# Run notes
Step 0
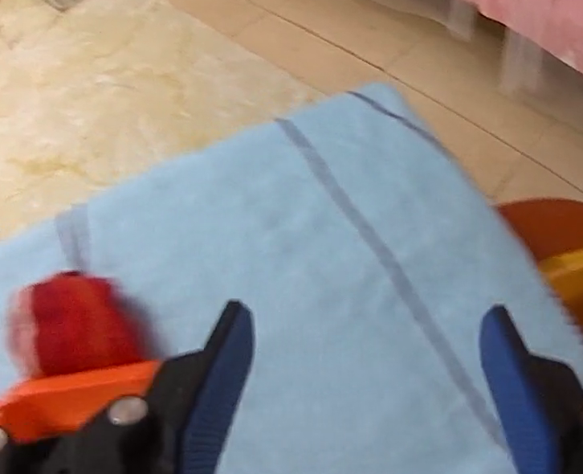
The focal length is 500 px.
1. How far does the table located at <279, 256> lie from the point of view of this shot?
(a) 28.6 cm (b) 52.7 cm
(a) 28.6 cm
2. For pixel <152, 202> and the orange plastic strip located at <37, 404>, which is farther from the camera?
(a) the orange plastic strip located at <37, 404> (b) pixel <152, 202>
(b) pixel <152, 202>
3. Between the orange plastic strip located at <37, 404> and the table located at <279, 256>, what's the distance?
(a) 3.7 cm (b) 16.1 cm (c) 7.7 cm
(b) 16.1 cm
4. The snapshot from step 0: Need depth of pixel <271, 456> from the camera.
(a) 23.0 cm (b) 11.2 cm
(a) 23.0 cm
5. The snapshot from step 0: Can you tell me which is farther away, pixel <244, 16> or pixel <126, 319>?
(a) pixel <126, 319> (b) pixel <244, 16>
(b) pixel <244, 16>
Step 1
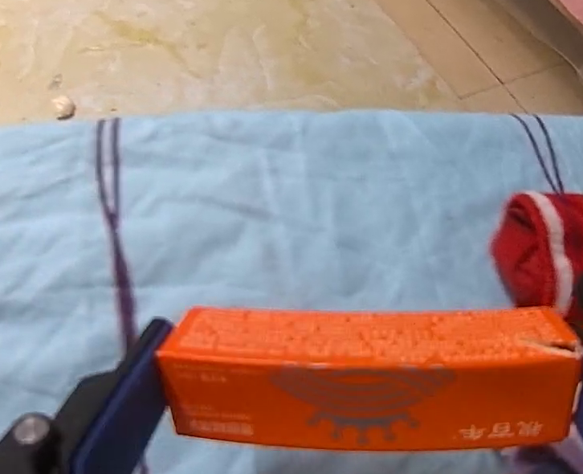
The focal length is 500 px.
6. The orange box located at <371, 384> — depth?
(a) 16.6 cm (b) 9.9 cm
(b) 9.9 cm
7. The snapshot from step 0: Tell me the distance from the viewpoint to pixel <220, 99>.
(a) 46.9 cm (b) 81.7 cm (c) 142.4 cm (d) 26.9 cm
(c) 142.4 cm
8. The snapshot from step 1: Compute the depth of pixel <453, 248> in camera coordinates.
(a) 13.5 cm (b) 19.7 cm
(b) 19.7 cm
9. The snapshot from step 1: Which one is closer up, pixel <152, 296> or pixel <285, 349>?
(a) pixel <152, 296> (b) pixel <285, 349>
(b) pixel <285, 349>
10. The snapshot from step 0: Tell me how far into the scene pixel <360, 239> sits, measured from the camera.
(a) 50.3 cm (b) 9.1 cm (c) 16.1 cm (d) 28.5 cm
(d) 28.5 cm
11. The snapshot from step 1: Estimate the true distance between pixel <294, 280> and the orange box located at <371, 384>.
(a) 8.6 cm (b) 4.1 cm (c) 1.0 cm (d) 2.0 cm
(a) 8.6 cm
